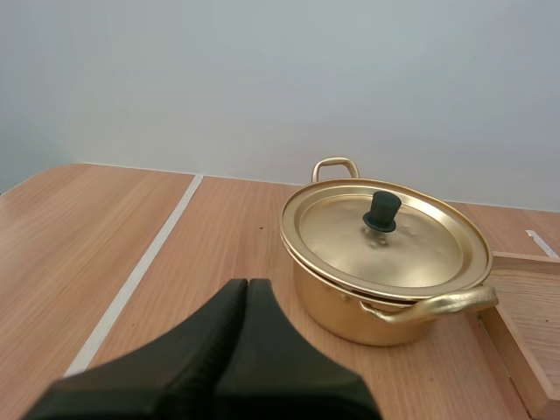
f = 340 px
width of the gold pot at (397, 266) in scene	155 millimeters
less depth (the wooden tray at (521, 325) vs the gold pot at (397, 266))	The gold pot
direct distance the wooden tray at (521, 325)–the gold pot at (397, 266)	140 millimeters
